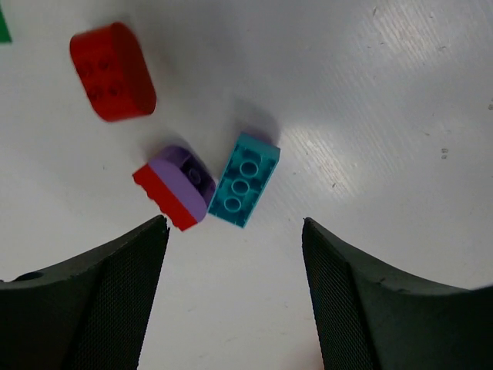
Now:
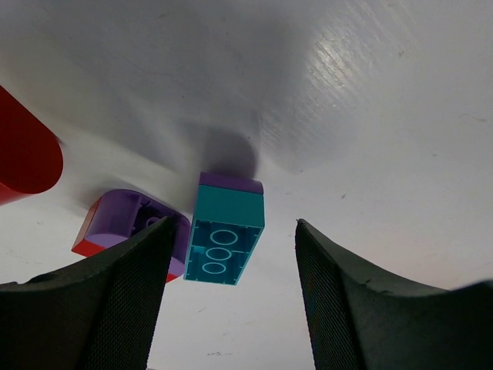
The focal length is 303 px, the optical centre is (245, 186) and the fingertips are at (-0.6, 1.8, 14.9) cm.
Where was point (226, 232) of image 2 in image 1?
[249, 165]
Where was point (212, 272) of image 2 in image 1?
[230, 209]
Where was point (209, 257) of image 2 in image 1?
[233, 189]
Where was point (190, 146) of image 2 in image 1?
[235, 116]
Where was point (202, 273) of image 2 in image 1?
[222, 209]
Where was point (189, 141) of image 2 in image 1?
[235, 112]
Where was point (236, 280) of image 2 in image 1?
[246, 222]
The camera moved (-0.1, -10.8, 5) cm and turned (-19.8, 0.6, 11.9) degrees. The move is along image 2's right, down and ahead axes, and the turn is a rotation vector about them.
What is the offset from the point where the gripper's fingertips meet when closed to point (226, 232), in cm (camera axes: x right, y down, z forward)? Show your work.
Match in image 1: (249, 165)
Lens distortion: small
Without the rotation = (249, 165) rotated by (19.8, -0.6, -11.9) degrees = (230, 53)
Disparity in y = 53 - 232 = -179 px
Pixels from centre = 53 - 186 = -133 px
Depth = (focal length × move down - pixels from centre × move ahead) / disparity = (303 × (-10.8) - (-133) × 5) / (-179) = (-3272.4 - (-665)) / (-179) = -2607.4 / (-179) = 14.6 cm
Right of the camera = (x - centre x) × depth / focal length = (226 - 245) × 14.6 / 303 = -0.9 cm
Down from the camera = (y - centre y) × depth / focal length = (232 - 186) × 14.6 / 303 = 2.2 cm
From the fingertips = (right, down, depth) - fingertips = (-0.9, 2.2, 14.6) - (-0.6, 1.8, 14.9) = (-0.3, 0.4, -0.3) cm
If I closed now, would that point be between the fingertips? yes
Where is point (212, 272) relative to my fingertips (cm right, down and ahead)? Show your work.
Match in image 1: (230, 209)
Lens distortion: small
Without the rotation = (230, 209) rotated by (19.8, -0.6, -11.9) degrees = (220, 106)
Disparity in y = 106 - 272 = -166 px
Pixels from centre = 106 - 186 = -80 px
Depth = (focal length × move down - pixels from centre × move ahead) / disparity = (303 × (-10.8) - (-80) × 5) / (-166) = (-3272.4 - (-400)) / (-166) = -2872.4 / (-166) = 17.3 cm
Right of the camera = (x - centre x) × depth / focal length = (212 - 245) × 17.3 / 303 = -1.9 cm
Down from the camera = (y - centre y) × depth / focal length = (272 - 186) × 17.3 / 303 = 4.9 cm
From the fingertips = (right, down, depth) - fingertips = (-1.9, 4.9, 17.3) - (-0.6, 1.8, 14.9) = (-1.3, 3.1, 2.4) cm
If I closed now, would that point be between the fingertips? no
